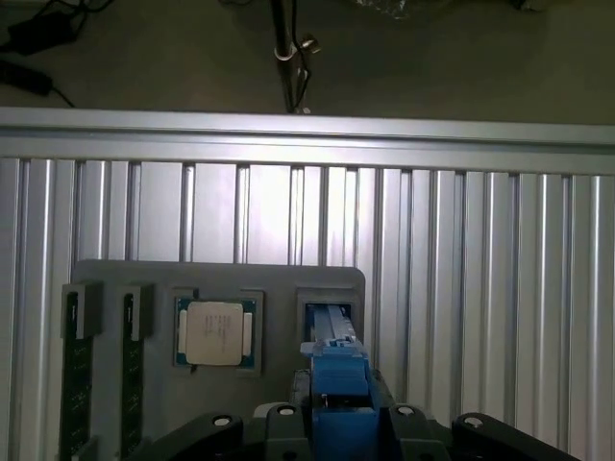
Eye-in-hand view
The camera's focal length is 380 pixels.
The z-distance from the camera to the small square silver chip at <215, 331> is 248 mm.
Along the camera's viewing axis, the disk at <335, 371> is 111 mm out.
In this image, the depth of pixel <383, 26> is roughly 1100 mm.
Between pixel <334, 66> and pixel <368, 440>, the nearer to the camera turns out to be pixel <368, 440>.
